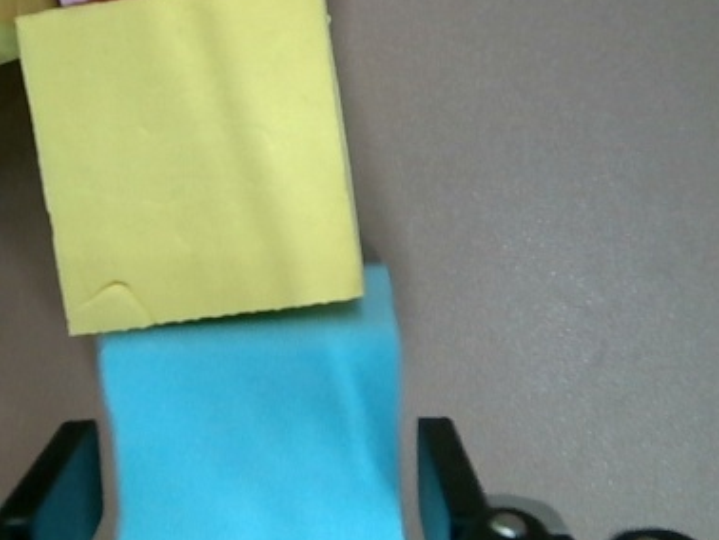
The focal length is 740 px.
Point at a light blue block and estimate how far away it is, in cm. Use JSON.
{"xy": [253, 421], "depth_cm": 14.8}
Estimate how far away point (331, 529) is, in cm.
14.8
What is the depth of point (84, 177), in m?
0.143
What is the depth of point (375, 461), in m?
0.148
